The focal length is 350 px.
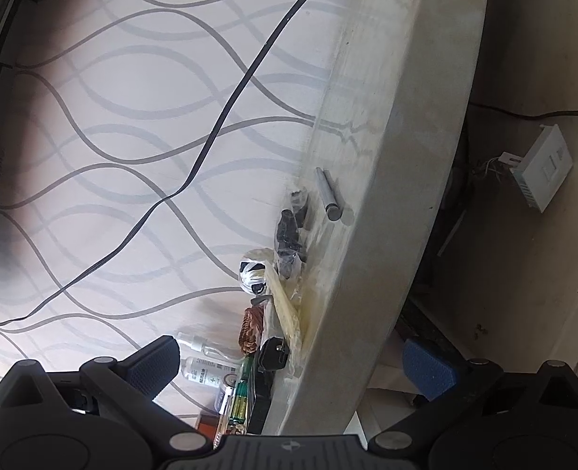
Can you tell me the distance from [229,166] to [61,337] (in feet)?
1.484

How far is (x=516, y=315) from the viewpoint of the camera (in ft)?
0.650

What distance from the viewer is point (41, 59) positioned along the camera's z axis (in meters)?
0.443

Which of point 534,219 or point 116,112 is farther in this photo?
point 116,112

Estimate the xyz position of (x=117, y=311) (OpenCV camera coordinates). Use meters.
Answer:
(-0.289, 0.126, 0.536)

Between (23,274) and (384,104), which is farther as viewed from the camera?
(23,274)

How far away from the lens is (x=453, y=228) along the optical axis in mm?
270

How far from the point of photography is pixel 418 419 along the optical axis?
0.064 m

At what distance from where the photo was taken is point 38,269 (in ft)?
1.700

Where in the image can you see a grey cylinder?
(330, 195)

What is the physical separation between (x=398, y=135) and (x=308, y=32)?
0.403 metres

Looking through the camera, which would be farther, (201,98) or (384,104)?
(201,98)

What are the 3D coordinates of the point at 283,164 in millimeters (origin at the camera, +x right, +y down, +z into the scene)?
(-7, -99, 489)

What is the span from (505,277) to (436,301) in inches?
3.57

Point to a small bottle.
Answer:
(207,367)

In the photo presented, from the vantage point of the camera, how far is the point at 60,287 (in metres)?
0.526

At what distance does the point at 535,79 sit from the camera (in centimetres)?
21.6

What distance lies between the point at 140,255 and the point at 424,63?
0.494 metres

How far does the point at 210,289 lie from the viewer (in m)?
0.529

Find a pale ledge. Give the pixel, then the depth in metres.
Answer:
[389,143], 0.133 metres
